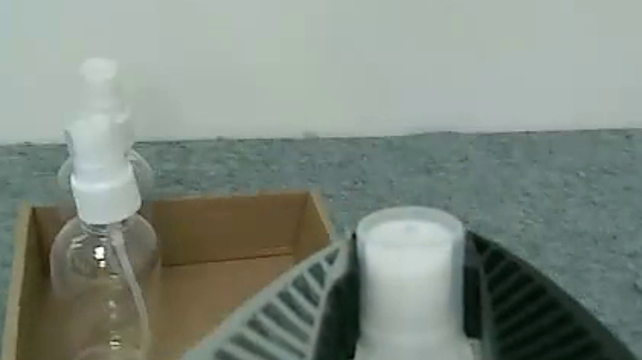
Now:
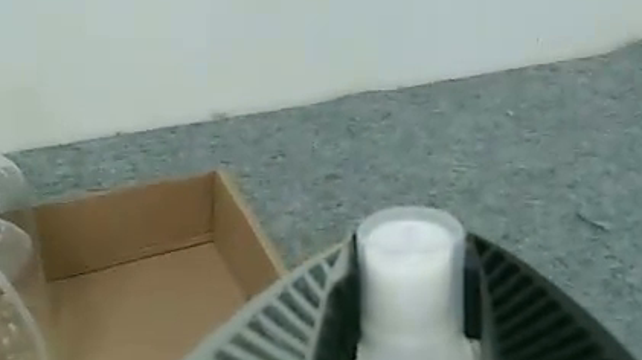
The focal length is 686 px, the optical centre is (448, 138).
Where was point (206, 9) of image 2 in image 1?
[317, 39]
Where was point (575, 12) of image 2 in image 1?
out of view
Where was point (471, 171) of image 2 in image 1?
[536, 225]
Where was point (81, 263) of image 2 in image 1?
[179, 255]
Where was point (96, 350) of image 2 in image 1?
[183, 337]
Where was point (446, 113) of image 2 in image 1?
[518, 164]
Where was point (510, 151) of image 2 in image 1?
[575, 211]
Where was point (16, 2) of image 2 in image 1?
[158, 12]
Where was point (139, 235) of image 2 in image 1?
[232, 239]
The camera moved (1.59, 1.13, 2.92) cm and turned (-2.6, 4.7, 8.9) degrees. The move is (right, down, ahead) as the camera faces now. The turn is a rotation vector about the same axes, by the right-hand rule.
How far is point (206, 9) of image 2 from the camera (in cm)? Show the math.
In image 1: (317, 39)
Lens distortion: small
Without the rotation = (317, 39) rotated by (2.6, -4.7, -8.9) degrees = (240, 31)
Parallax in x = 240 - 206 = 34 px
Pixels from centre = 240 - 448 = -208 px
Depth = (focal length * move right - pixels from centre * move ahead) / parallax = (686 * 1.59 - (-208) * 2.92) / 34 = (1090.74 - (-607.36)) / 34 = 1698.1 / 34 = 49.9 cm
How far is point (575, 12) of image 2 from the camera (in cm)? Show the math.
In image 1: out of view, so can't triangulate
Estimated depth ≈ 73.7 cm
